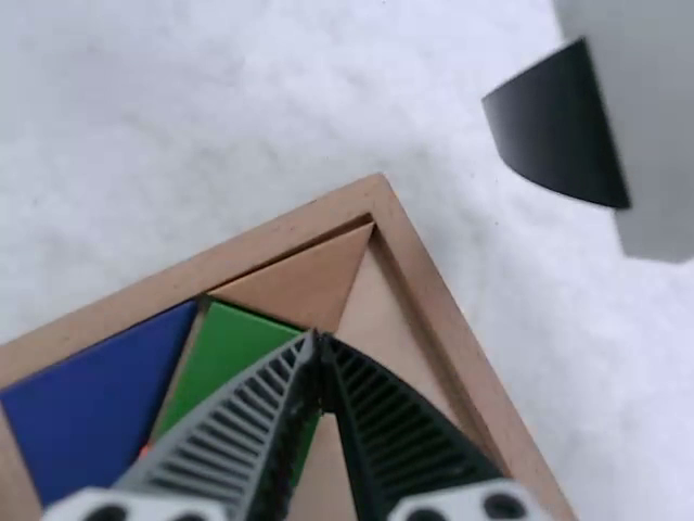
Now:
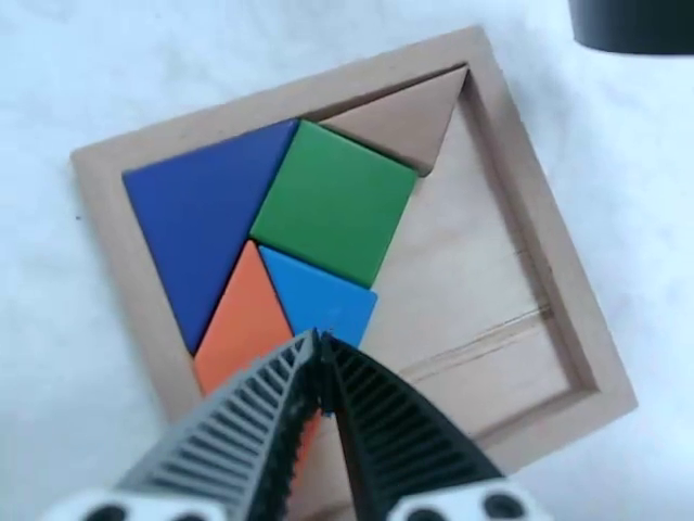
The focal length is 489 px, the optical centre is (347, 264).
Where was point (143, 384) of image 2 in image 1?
out of view
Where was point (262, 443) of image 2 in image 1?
on the gripper
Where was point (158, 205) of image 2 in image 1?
[40, 424]
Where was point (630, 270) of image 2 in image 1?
[576, 408]
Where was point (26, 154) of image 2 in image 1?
out of view
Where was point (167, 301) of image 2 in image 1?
out of view
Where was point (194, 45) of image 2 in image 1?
[81, 228]
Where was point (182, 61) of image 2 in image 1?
[69, 247]
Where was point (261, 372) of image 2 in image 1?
on the gripper
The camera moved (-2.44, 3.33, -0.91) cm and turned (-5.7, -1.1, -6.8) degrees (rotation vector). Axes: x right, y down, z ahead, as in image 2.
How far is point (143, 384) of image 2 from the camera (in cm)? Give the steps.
In image 1: out of view, so can't triangulate
Depth by eye ≈ 13.2 cm
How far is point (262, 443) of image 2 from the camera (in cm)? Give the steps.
In image 1: it moves with the camera, so can't triangulate
Depth by eye ≈ 9.0 cm
